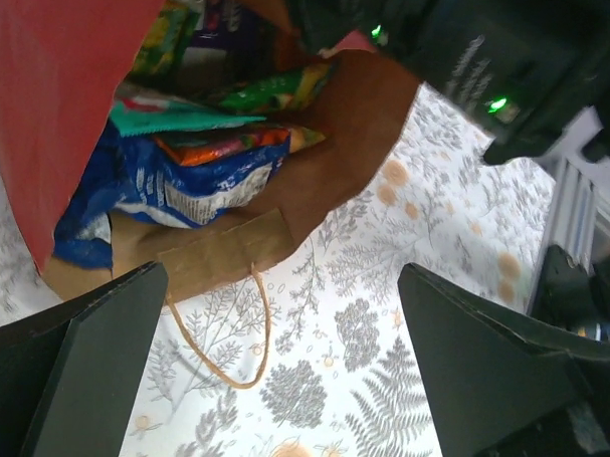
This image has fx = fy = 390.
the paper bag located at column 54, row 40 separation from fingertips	0.169 metres
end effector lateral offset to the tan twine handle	Left by 0.070 metres
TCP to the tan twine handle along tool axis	0.041 metres
